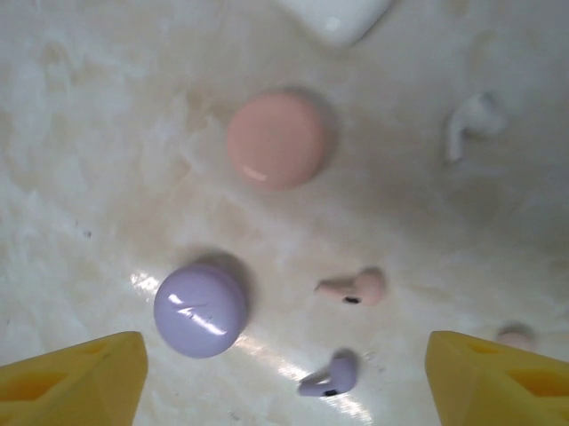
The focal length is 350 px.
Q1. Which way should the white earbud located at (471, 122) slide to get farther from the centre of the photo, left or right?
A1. right

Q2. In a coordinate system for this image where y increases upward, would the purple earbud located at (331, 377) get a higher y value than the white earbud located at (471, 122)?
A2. no

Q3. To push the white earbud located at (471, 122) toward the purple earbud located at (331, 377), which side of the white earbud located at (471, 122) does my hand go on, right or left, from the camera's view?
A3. right

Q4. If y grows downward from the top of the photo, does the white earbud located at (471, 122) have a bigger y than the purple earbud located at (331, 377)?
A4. no

